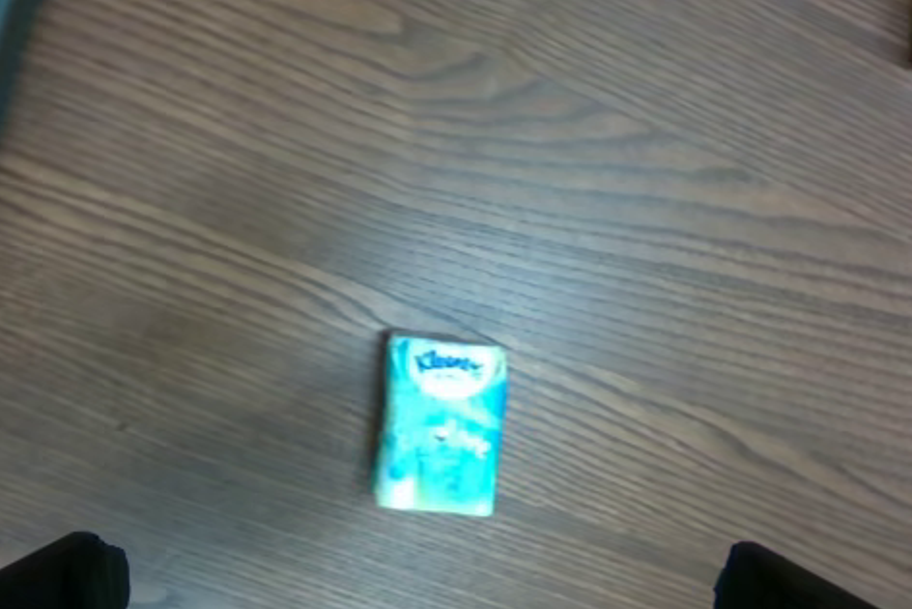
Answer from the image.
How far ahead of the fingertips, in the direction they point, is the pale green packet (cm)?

That'd be 14.7cm.

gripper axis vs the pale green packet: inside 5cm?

no

